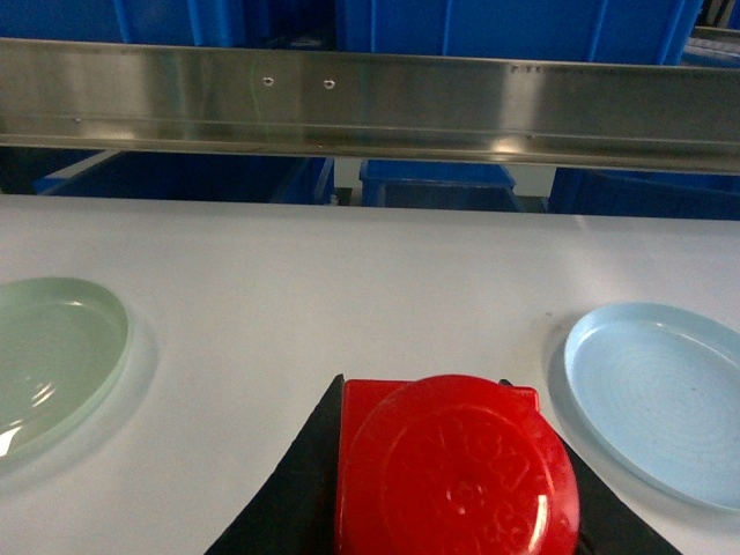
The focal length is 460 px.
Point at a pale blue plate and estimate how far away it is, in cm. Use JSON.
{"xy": [659, 392], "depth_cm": 35.7}
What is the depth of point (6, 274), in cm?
43.4
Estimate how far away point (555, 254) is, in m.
0.503
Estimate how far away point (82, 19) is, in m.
0.375
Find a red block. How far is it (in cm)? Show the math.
Pixel: (452, 474)
Edge pixels: (338, 464), (571, 464)
Apparent size = 571 − 338 = 233 px
Real size ≈ 3.2 cm
Distance = focal length × real size ÷ apparent size = 460 × 3.2 ÷ 233 = 6.3 cm
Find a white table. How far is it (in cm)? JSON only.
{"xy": [347, 278], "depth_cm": 45.9}
